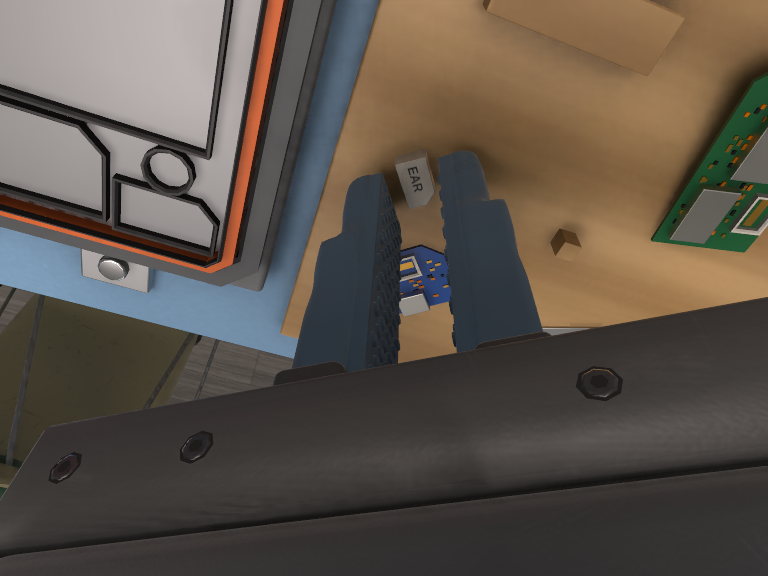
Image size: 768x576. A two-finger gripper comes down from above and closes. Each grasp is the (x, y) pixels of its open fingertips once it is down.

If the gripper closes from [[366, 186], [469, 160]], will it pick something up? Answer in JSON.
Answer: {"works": true}

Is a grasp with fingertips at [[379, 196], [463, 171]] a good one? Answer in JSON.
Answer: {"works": true}

